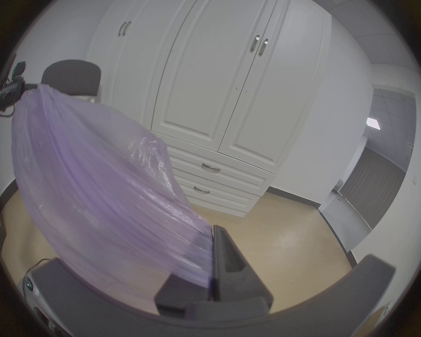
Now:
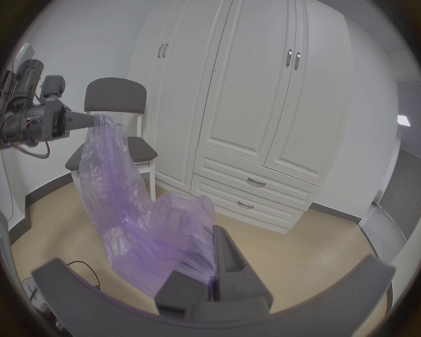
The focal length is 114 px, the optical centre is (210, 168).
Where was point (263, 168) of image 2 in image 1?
[217, 153]
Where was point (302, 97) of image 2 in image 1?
[263, 84]
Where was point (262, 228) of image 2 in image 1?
[220, 212]
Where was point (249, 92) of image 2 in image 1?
[206, 74]
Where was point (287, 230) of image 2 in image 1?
[245, 213]
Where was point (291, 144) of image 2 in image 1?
[246, 130]
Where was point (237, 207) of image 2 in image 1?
[194, 192]
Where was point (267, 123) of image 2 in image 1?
[223, 107]
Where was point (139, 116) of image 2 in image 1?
[92, 99]
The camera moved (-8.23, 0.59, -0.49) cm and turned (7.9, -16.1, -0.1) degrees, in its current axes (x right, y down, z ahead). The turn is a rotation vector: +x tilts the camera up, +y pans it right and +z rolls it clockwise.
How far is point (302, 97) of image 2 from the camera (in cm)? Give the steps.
Same point in image 1: (263, 84)
Lens distortion: too large to triangulate
Depth: about 41.0 cm
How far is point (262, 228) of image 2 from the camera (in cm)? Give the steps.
Same point in image 1: (220, 212)
Lens distortion: too large to triangulate
Depth: about 74.5 cm
